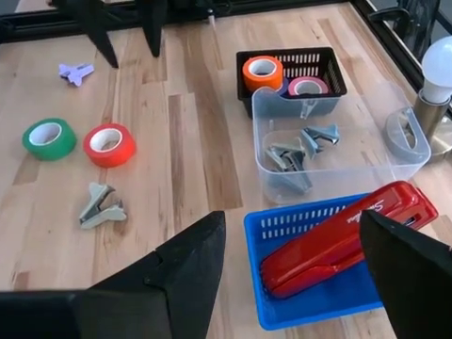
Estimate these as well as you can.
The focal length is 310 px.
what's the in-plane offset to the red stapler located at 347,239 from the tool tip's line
right: 5.6cm and down: 9.4cm

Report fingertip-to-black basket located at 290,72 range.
44.6cm

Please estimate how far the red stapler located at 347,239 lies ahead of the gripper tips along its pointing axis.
12.9cm

